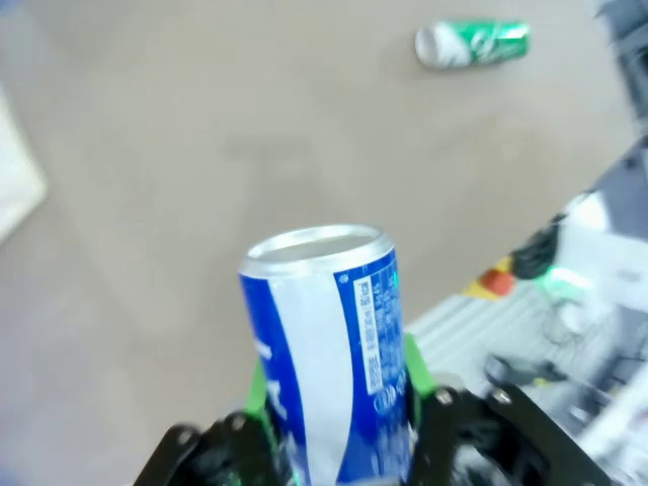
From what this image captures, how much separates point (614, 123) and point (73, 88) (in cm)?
79.1

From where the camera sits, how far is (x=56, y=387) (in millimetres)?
346

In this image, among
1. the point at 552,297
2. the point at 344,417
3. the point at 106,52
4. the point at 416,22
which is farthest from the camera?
the point at 552,297

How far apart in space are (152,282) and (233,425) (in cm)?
30.4

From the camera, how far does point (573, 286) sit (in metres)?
0.571

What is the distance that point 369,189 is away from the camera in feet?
1.274

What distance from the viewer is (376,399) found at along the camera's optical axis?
0.102 metres

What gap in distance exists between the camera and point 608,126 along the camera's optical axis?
18.35 inches

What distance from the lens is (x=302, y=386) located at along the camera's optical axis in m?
0.100

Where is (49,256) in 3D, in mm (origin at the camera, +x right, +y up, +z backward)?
(-309, 6, -318)

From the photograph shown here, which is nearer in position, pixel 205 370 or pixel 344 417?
pixel 344 417

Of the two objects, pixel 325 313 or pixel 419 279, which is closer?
pixel 325 313

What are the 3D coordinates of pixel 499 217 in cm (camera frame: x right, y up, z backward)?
(21.9, 5.8, -43.7)

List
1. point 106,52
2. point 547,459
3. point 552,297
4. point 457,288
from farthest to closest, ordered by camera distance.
1. point 552,297
2. point 457,288
3. point 106,52
4. point 547,459

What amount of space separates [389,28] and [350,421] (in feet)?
1.338

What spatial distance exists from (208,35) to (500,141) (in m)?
0.367

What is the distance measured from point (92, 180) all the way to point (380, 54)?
0.337m

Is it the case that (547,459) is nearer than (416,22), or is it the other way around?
(547,459)

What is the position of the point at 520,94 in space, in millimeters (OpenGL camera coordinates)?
(257, 226, -412)

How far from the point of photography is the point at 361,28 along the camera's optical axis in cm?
34.8

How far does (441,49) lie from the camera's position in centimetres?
33.9

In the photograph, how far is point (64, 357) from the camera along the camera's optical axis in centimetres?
34.3

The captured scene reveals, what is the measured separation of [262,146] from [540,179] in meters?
0.372
